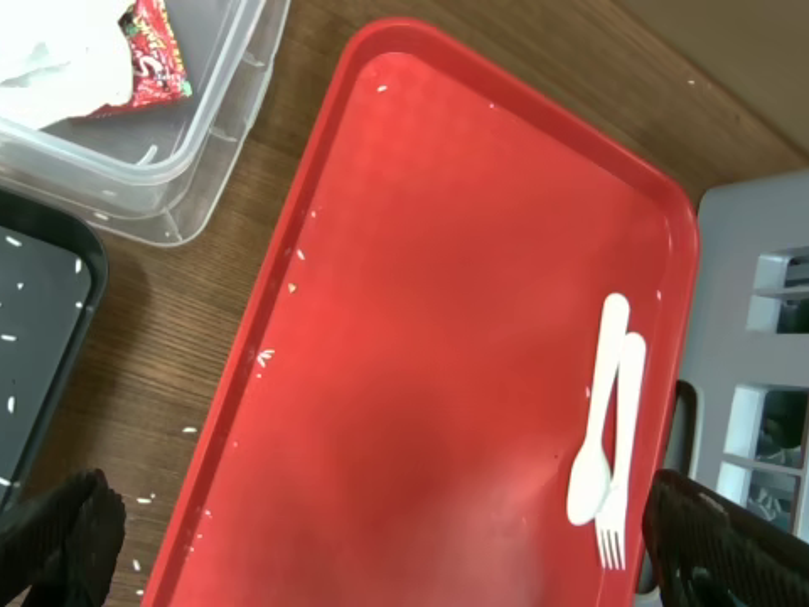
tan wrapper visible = no
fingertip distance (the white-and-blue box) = no white-and-blue box visible
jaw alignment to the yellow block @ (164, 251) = not in the image
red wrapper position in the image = (155, 49)
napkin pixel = (44, 76)
